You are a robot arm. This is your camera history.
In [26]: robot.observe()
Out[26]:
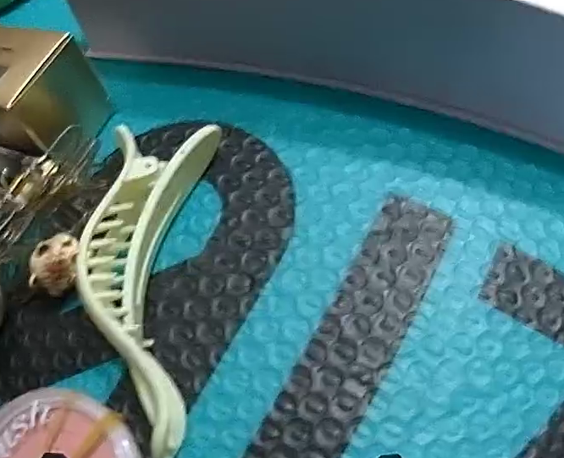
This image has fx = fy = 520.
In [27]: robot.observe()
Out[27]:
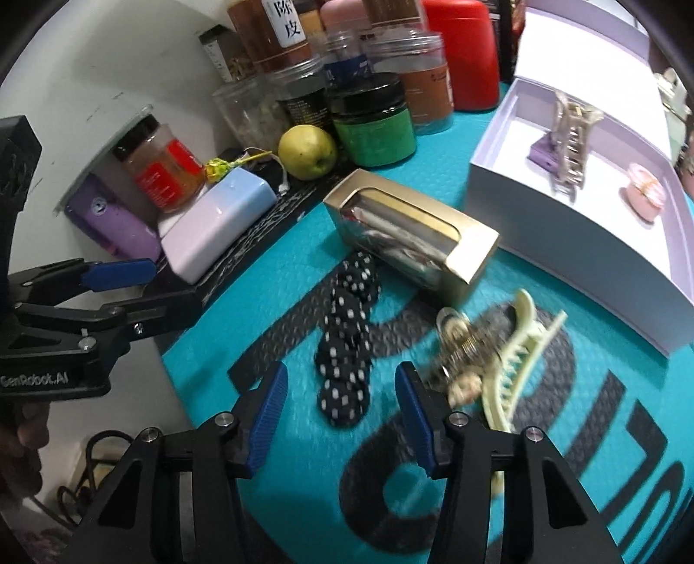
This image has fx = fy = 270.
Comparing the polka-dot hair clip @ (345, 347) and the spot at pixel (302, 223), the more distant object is the spot at pixel (302, 223).
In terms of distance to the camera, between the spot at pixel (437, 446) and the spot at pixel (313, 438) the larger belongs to the spot at pixel (313, 438).
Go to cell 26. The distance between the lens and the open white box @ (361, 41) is 6.8 inches.
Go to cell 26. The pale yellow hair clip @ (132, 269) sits 5.8 inches from the camera.
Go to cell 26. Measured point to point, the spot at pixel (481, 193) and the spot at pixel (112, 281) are 4.8 inches apart.
